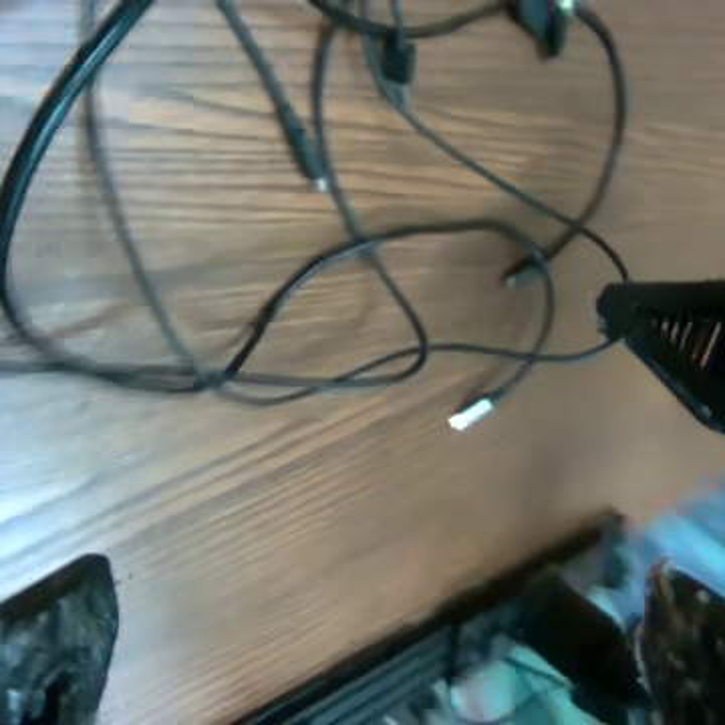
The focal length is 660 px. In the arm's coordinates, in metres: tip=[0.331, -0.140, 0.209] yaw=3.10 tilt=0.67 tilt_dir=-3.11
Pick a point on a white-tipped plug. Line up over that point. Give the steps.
White-tipped plug: pixel (464, 419)
Going straight down, the gripper lands at: (40, 271)
Error right in the image ≈ 0.240 m
Error up in the image ≈ -0.145 m
Image right, in the arm's axes = (cos(yaw), sin(yaw)) = (cos(3.10), sin(3.10)) = (-0.999, 0.042)
Image up, in the arm's axes = (-sin(yaw), cos(yaw)) = (-0.042, -0.999)
Move = error right × image right + error up × image up = 0.240 × (-0.999, 0.042) + (-0.145) × (-0.042, -0.999) = (-0.234, 0.155) m
Goal = tip + move = (0.331, -0.140) + (-0.234, 0.155) = (0.097, 0.015) m
Distance to move = √((-0.234)² + 0.155²) = 0.281 m
Already lined up (within 0.02 m)? 0.281 ≥ 0.02, so no
